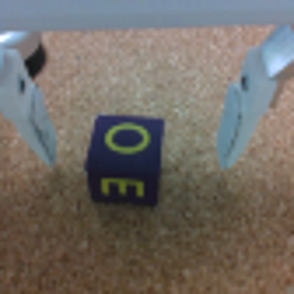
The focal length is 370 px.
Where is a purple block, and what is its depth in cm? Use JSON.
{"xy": [124, 162], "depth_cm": 17.5}
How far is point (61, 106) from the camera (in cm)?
24.6
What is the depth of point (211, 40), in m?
0.298
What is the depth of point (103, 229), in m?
0.190
